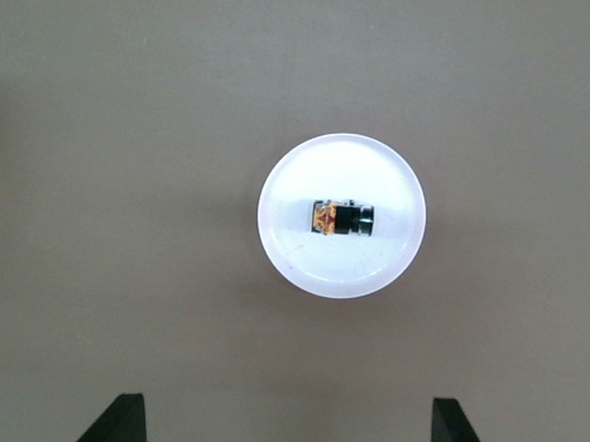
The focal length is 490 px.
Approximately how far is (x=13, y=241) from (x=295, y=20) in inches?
15.87

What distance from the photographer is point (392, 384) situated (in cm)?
58.8

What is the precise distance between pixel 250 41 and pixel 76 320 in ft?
1.249

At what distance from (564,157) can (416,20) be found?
222mm

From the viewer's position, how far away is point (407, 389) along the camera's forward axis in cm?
58.8

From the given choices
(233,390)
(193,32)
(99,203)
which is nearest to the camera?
(193,32)

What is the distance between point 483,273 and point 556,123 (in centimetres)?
18.6

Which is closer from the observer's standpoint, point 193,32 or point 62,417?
point 193,32

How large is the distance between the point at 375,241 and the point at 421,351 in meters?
0.149

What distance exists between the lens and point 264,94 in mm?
532

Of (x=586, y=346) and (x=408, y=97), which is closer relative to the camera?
(x=408, y=97)

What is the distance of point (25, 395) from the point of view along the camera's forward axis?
61.5 cm

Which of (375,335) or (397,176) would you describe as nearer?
(397,176)

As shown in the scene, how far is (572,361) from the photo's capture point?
0.571m

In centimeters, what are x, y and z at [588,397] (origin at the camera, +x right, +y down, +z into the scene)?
(36.5, 22.0, 57.8)

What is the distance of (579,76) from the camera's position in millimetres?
510

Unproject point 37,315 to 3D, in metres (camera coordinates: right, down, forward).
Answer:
(-0.305, 0.112, 0.594)

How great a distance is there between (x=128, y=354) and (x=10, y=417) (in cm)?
17.6

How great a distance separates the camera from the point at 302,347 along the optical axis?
1.921ft

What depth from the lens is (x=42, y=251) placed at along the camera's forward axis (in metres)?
0.578

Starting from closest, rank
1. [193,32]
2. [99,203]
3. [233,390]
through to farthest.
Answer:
[193,32] → [99,203] → [233,390]

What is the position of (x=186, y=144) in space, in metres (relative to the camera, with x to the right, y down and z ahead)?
(-0.118, -0.083, 0.546)

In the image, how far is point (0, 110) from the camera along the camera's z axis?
549 millimetres
